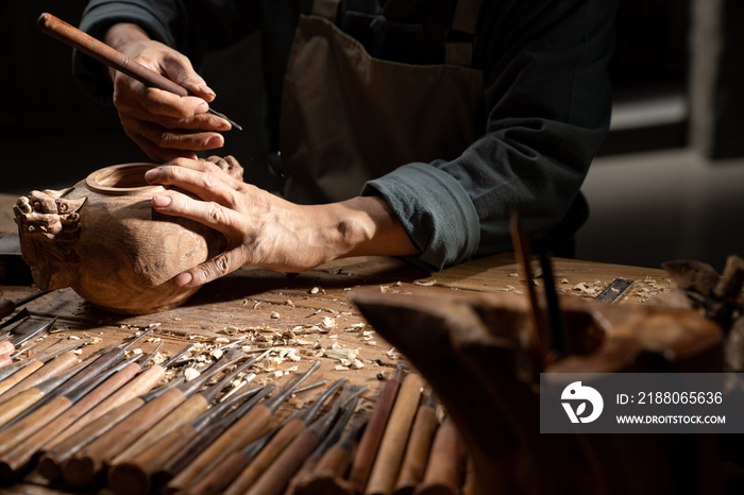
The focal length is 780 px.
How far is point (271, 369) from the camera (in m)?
0.648
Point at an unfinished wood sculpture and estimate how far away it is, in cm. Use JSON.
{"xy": [114, 240], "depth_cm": 68.5}
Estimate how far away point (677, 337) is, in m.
0.435
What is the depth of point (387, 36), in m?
0.933
